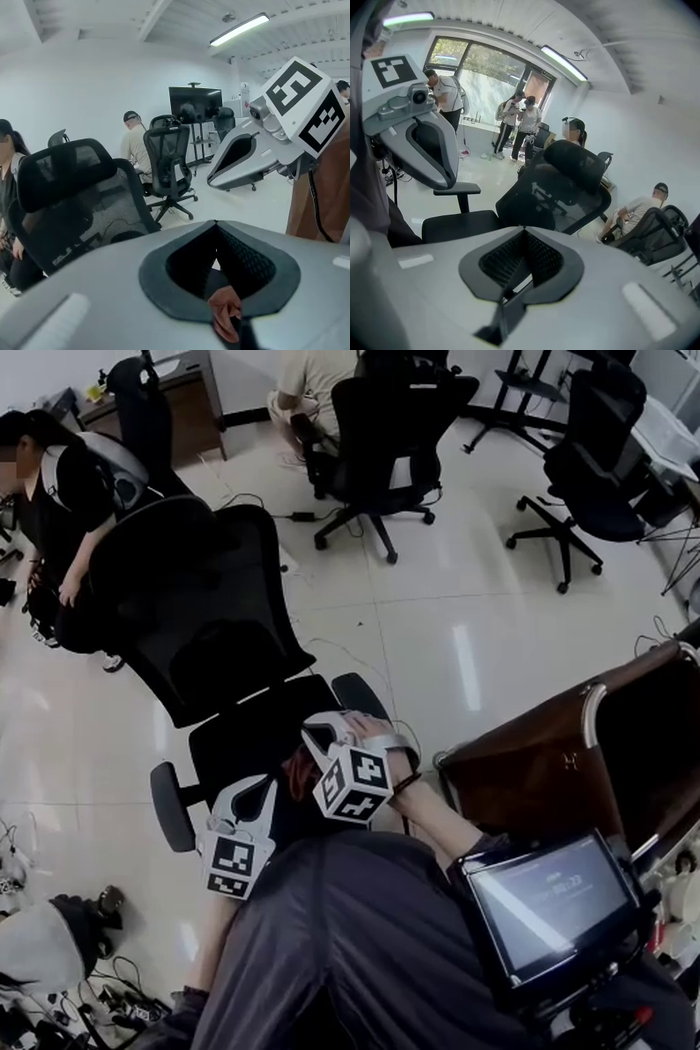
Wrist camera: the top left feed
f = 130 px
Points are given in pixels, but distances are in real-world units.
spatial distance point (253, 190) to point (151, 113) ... 7.3ft
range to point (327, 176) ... 0.9ft
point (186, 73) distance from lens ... 8.0ft
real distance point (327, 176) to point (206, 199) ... 5.1ft
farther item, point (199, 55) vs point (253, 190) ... Point (199, 55)
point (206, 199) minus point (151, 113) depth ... -2.0ft
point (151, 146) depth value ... 3.8ft
